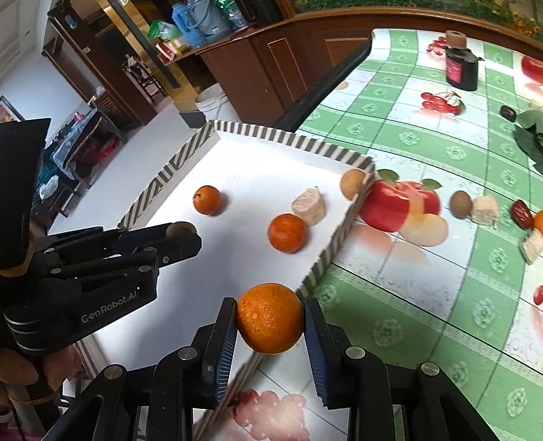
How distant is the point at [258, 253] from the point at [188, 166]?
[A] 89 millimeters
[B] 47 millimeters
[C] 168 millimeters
C
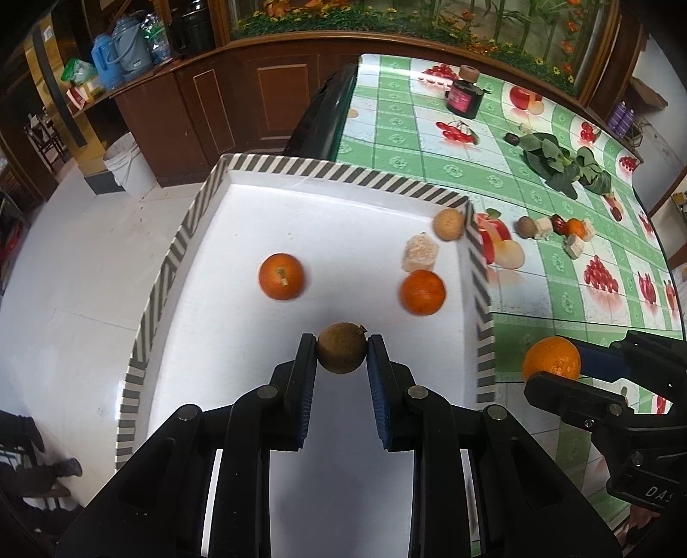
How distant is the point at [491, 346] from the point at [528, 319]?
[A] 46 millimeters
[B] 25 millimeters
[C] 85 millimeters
C
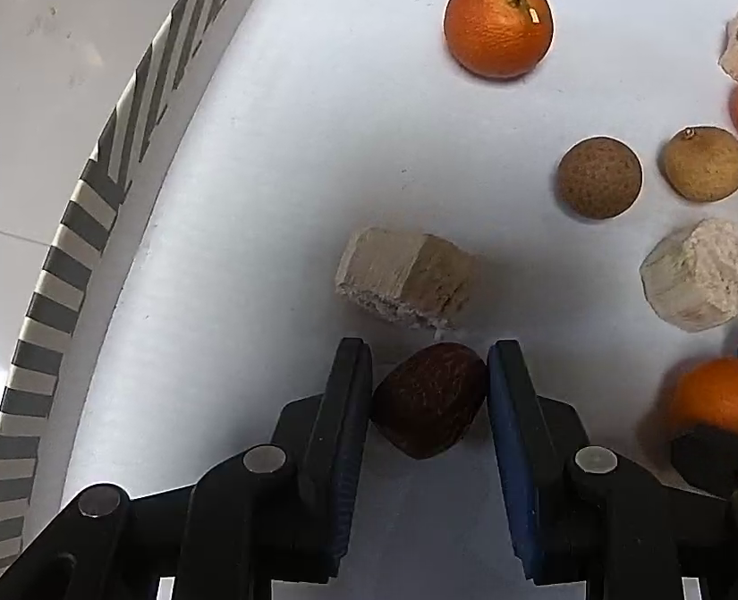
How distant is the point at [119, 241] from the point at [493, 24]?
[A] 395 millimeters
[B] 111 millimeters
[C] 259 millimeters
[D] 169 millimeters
B
